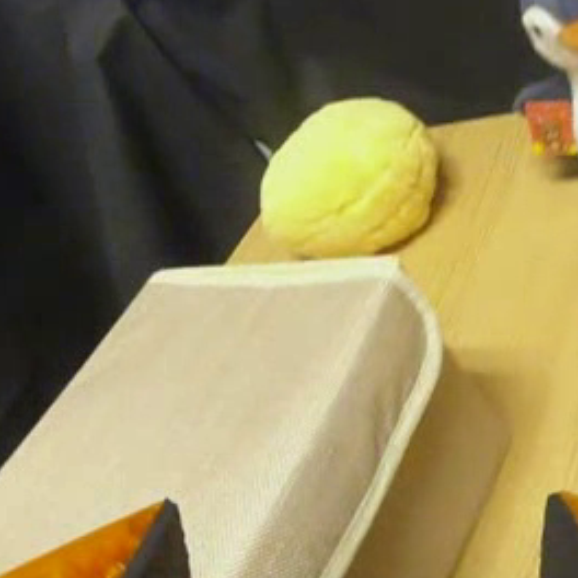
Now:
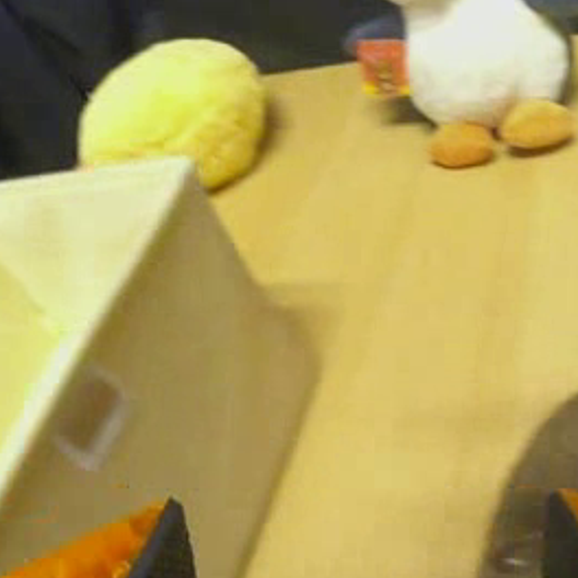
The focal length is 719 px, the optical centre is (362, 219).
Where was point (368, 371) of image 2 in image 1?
[547, 432]
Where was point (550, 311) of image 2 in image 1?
out of view
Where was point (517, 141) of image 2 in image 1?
out of view
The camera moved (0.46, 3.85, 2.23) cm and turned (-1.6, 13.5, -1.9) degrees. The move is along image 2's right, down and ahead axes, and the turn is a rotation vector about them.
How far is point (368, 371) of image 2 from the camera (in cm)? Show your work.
Match in image 1: (547, 432)
Lens distortion: too large to triangulate
Depth ≈ 40.4 cm
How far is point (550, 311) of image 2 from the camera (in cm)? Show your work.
Match in image 1: out of view, so can't triangulate
Depth ≈ 39.8 cm
